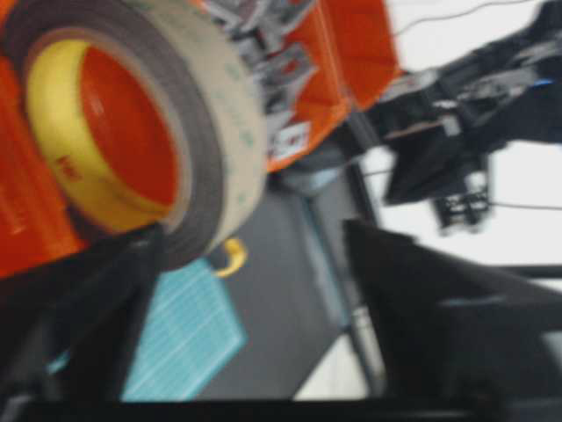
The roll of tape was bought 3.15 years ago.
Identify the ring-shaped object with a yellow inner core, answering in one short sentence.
It is a roll of tape.
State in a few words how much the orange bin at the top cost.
Can't tell from the photo.
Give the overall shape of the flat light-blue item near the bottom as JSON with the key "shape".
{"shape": "rectangular"}
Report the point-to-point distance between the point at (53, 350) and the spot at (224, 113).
Approx. 11.0cm.
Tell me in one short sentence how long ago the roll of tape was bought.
The roll of tape was bought 3.15 years ago.
